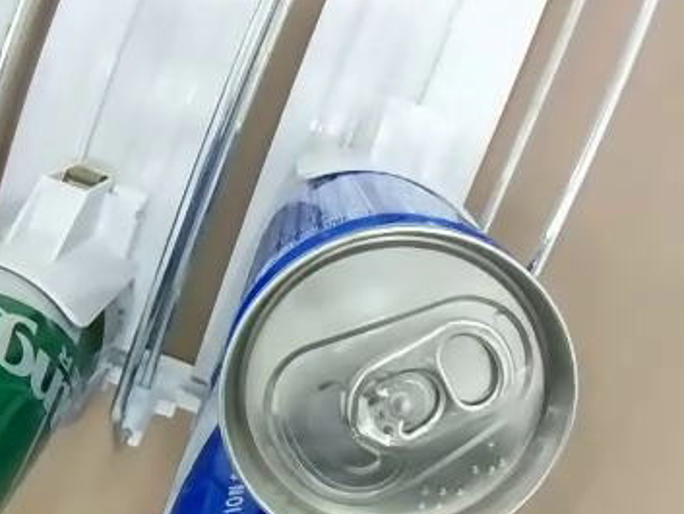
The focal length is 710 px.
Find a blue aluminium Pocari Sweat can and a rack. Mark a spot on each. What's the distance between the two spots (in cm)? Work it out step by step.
Blue aluminium Pocari Sweat can: at (396, 377), depth ≈ 9.6 cm
Rack: at (190, 26), depth ≈ 19.9 cm
Gap in the image plane ≈ 11.5 cm
Depth gap = 19.9 - 9.6 = 10.3 cm
Distance = √(gap in the image plane² + depth gap²) = √(11.5² + 10.3²) = 15.4 cm
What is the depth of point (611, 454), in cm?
26.4
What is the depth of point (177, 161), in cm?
21.3
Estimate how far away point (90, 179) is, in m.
0.204
